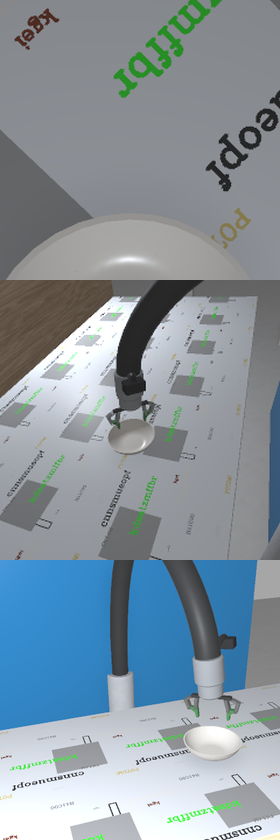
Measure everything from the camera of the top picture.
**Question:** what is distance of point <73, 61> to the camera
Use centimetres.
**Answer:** 23.6 cm.

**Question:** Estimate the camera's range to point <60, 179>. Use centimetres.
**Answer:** 22.9 cm.

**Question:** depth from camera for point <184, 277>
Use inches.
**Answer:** 8.6 in.

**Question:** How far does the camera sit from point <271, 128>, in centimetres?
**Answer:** 23.8 cm.

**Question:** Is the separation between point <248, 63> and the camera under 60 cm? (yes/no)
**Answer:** Yes.

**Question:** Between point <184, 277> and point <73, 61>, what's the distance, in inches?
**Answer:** 5.1 in.

